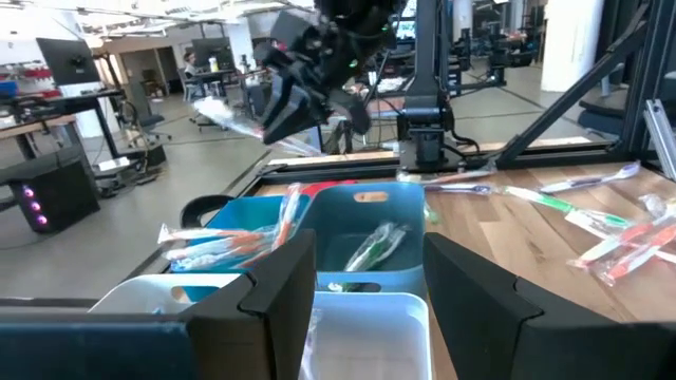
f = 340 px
On which side, left or right, of the fingers is the green toothbrush at pixel x=372, y=250?
=> right
Give the depth of the green toothbrush at pixel x=372, y=250 relative to the camera.
=> approx. 422 mm
How far are the tips of the gripper jaws from the white bin at pixel x=363, y=327?
=> approx. 215 mm
